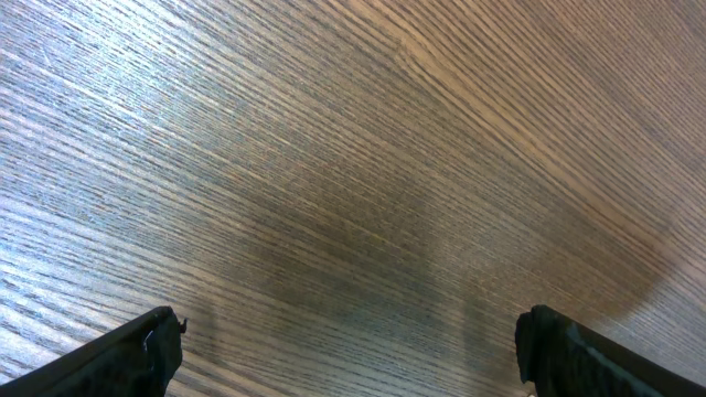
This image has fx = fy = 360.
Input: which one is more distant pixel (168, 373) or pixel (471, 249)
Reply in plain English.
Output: Pixel (471, 249) is the more distant one.
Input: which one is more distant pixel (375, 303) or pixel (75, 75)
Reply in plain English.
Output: Pixel (375, 303) is the more distant one.
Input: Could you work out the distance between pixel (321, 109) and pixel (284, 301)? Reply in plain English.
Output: Estimated: 2.7 in.
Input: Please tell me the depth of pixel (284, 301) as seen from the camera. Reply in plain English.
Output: I'd estimate 5.0 in.
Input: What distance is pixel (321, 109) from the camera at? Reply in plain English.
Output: I'd say 4.8 in.
